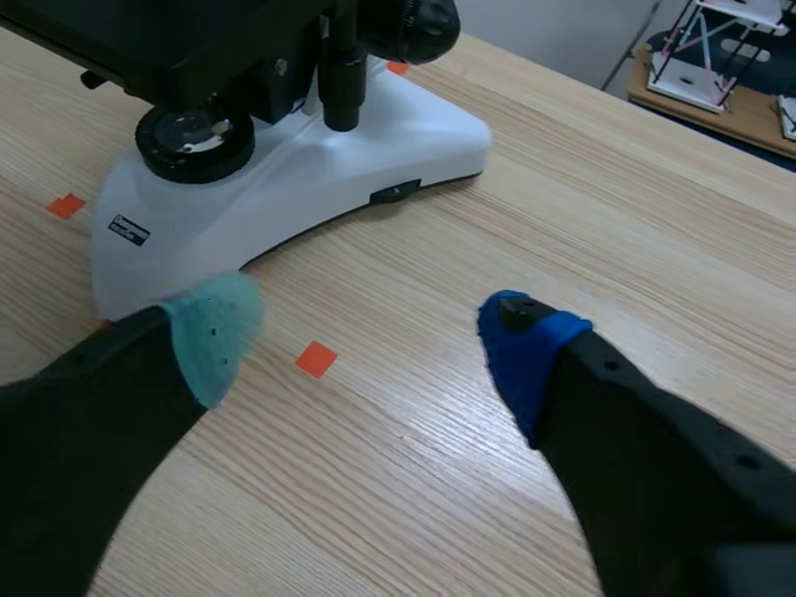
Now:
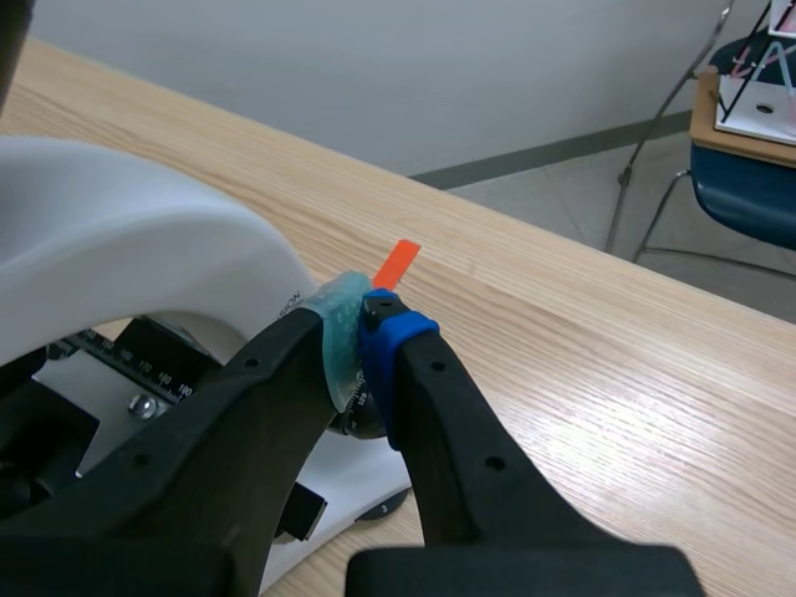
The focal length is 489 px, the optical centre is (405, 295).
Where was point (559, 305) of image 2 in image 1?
[536, 104]
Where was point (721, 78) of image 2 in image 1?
[654, 54]
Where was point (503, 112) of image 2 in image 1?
hidden
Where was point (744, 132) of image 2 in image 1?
[669, 93]
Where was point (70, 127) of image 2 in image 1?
out of view
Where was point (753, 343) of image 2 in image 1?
[682, 145]
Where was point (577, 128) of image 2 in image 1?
hidden
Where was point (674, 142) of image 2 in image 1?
hidden
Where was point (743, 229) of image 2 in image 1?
hidden
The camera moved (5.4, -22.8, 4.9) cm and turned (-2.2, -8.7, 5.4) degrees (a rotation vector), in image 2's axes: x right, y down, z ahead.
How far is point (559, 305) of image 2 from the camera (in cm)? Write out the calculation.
In image 1: (536, 104)
Lens distortion: small
With the camera's turn undone = (536, 104) rotated by (2.2, 8.7, -5.4) degrees = (601, 55)
Disparity in y = 55 − 305 = -250 px
Pixels from centre = 55 − 295 = -240 px
Depth = (focal length × move down − pixels from centre × move ahead) / disparity = (489 × (-22.8) − (-240) × 4.9) / (-250) = (-11149.2 − (-1176)) / (-250) = -9973.2 / (-250) = 39.9 cm
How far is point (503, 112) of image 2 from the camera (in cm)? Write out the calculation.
In image 1: hidden, so can't triangulate
Depth ≈ 124.7 cm
